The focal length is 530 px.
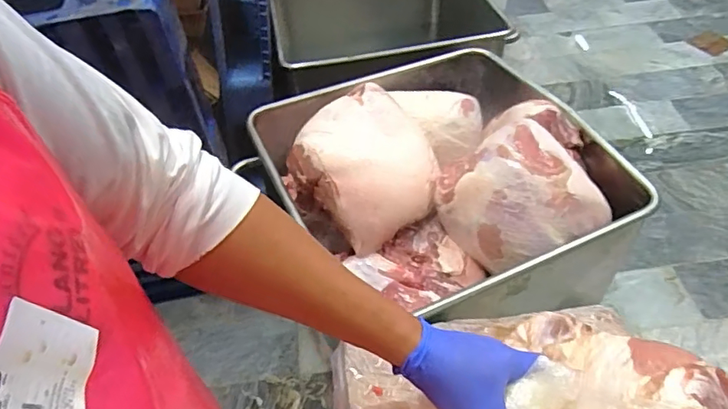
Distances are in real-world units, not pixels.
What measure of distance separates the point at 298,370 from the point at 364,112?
2.715 ft

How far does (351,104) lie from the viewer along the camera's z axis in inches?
42.29

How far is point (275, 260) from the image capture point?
0.417 m

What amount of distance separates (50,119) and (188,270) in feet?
0.554

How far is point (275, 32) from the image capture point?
151.2 cm

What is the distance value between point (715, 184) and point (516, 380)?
5.686 ft

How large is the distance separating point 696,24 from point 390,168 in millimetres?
2109

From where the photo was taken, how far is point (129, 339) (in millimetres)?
267

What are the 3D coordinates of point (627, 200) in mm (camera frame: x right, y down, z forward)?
(577, -9, 1148)

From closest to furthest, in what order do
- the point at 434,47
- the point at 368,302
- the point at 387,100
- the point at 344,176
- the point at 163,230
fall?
1. the point at 163,230
2. the point at 368,302
3. the point at 344,176
4. the point at 387,100
5. the point at 434,47

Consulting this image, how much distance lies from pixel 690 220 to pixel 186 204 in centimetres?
180.2

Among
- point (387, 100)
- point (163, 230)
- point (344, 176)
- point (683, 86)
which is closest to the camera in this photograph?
point (163, 230)

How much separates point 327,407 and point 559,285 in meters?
0.764

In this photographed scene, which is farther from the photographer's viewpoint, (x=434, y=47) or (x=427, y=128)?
(x=434, y=47)

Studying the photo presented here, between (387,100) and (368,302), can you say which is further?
(387,100)

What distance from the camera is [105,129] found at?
320 mm

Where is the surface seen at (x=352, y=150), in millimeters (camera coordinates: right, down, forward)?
(-23, -106, 1032)

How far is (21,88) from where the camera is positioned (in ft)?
0.864

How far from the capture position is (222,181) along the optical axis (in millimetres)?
410

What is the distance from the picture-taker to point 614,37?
2.432 meters

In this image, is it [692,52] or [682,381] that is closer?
[682,381]

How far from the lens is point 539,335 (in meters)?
0.605

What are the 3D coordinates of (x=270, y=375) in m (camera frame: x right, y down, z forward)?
(-0.272, 0.496, 1.520)
